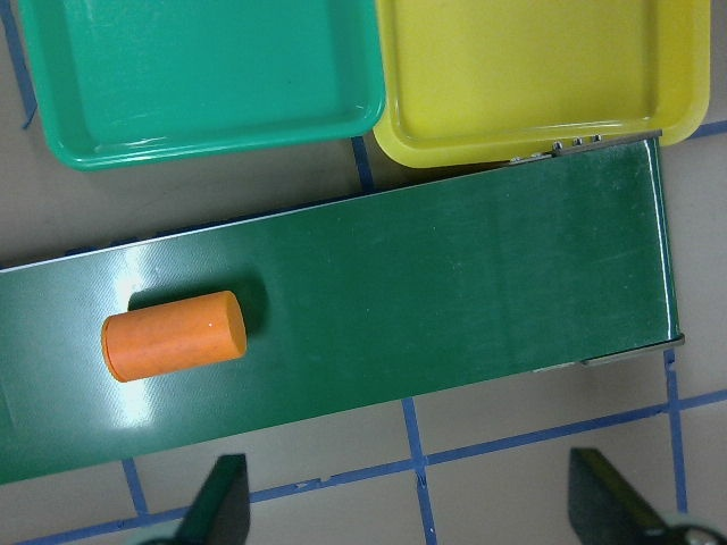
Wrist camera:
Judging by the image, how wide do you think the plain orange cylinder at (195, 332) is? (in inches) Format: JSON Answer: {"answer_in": 1.7}
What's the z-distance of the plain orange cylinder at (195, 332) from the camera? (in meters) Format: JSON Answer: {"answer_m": 0.335}
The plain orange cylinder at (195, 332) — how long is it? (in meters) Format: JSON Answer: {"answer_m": 0.087}
